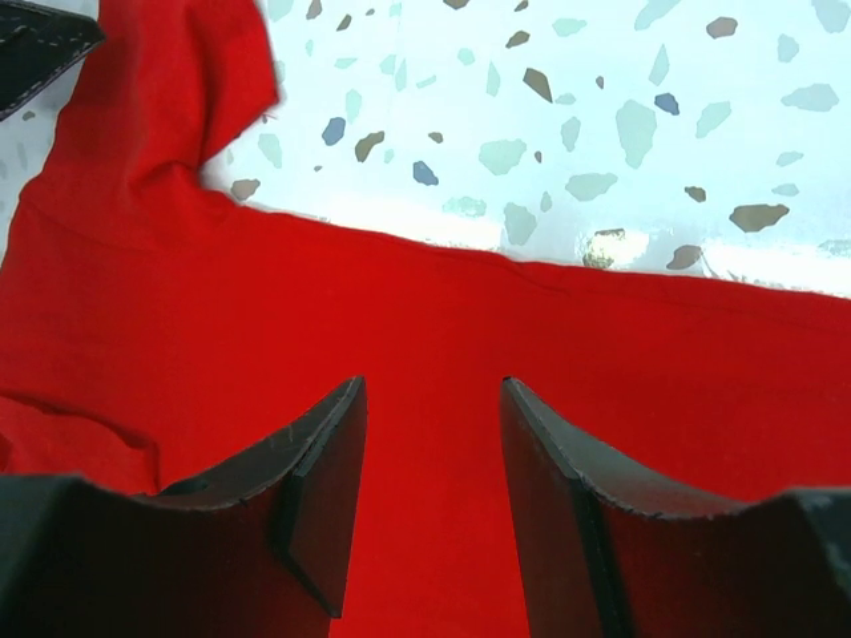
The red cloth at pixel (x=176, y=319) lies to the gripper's left.
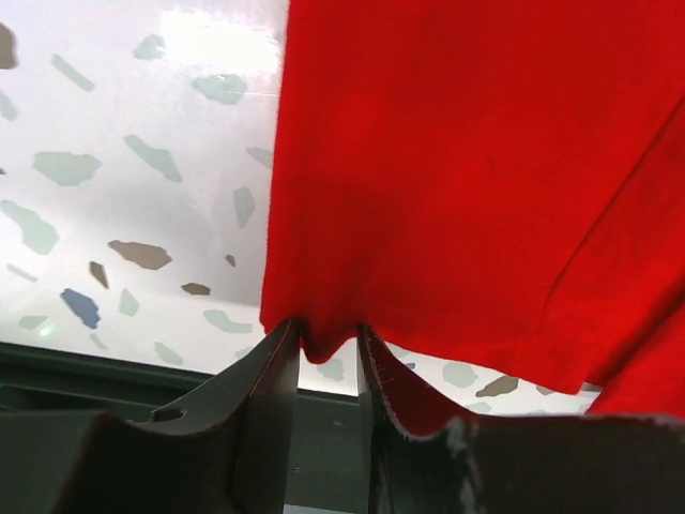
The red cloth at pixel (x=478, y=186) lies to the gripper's right.
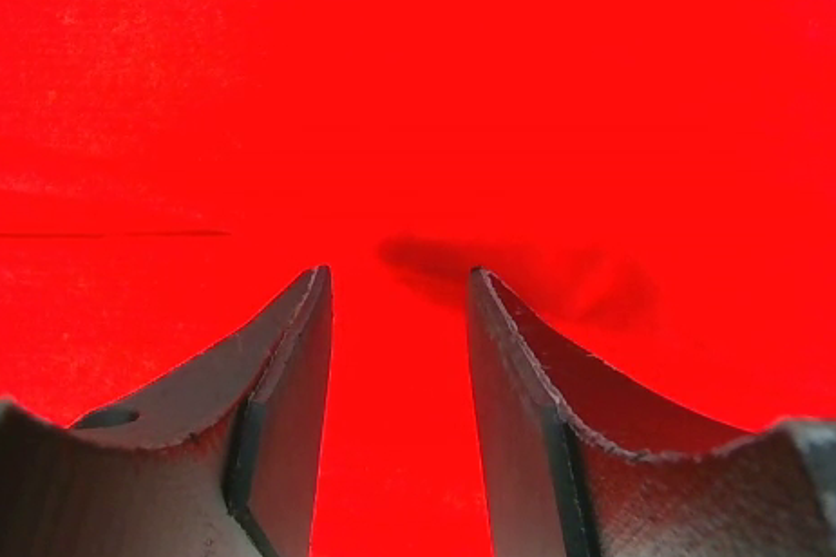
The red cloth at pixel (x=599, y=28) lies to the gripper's right.
